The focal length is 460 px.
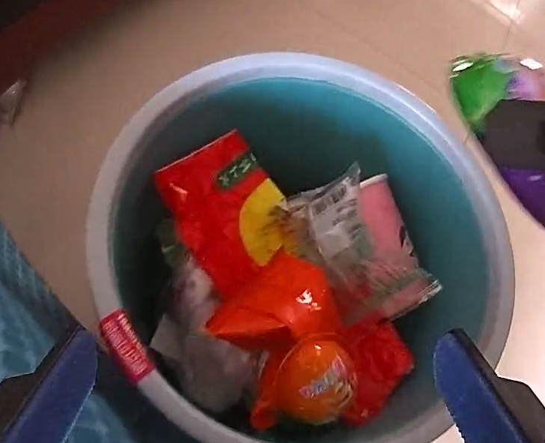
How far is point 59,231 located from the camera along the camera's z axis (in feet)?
2.01

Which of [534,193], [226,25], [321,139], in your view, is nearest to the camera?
[534,193]

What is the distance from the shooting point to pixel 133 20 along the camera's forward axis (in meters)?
0.79

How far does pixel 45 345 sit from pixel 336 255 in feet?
0.54

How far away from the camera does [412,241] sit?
32.1 centimetres

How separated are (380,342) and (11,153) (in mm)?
628

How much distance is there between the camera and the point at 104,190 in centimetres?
20.8

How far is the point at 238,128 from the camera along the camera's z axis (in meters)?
0.29

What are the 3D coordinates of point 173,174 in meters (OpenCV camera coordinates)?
(-0.057, -0.027, 0.261)

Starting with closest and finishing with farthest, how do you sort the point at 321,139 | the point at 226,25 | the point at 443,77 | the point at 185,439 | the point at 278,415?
the point at 185,439 → the point at 278,415 → the point at 321,139 → the point at 226,25 → the point at 443,77

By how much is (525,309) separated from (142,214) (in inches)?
29.81

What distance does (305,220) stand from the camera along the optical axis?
26.6cm

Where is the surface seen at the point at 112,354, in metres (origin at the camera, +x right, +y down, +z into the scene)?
(-0.067, 0.057, 0.181)

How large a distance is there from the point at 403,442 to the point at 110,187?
0.18 meters

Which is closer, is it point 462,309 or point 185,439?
point 185,439

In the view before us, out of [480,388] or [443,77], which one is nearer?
[480,388]

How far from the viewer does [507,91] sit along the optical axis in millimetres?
122

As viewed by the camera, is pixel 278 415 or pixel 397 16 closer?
pixel 278 415

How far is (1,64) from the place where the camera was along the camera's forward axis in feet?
1.68

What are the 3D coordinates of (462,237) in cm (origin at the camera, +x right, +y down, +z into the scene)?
(12.1, 1.0, 27.8)

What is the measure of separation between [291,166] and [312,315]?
0.449 feet

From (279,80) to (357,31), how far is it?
2.502 feet

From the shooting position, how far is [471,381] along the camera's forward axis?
0.09m
